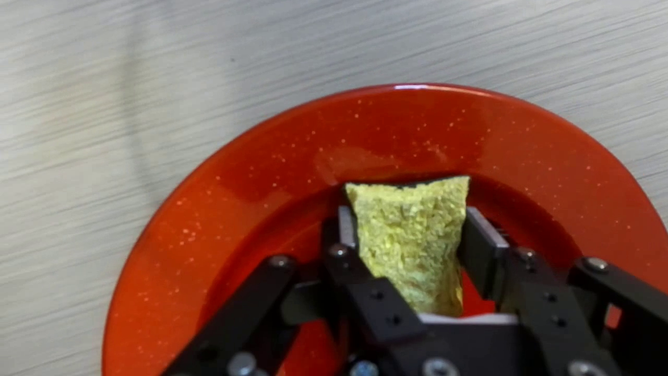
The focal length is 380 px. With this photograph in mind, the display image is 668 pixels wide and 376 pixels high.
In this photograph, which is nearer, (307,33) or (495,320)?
(495,320)

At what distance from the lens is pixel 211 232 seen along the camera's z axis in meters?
0.152

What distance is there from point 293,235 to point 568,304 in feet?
0.341

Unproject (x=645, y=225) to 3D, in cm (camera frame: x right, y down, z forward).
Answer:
(12.9, 1.6, 15.8)

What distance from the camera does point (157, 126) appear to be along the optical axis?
0.159 m

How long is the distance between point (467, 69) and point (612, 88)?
67 mm

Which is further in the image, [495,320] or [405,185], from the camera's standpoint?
[405,185]

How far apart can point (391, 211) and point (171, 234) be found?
0.086 m

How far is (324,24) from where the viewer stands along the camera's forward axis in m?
0.155

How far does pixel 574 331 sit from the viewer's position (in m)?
0.085

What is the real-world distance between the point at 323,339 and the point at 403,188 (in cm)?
8.4

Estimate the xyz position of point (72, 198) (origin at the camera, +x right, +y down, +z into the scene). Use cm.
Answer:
(-11.2, 0.4, 16.4)

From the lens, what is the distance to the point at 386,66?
0.160 m

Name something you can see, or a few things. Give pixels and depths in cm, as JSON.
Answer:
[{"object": "sponge", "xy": [413, 245], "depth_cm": 15.3}, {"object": "red plate", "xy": [178, 261], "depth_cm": 15.2}]

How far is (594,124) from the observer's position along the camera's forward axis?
0.565 feet

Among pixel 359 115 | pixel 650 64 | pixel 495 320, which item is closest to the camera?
pixel 495 320

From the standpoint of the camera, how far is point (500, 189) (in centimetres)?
15.9

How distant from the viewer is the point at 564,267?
17.0 centimetres
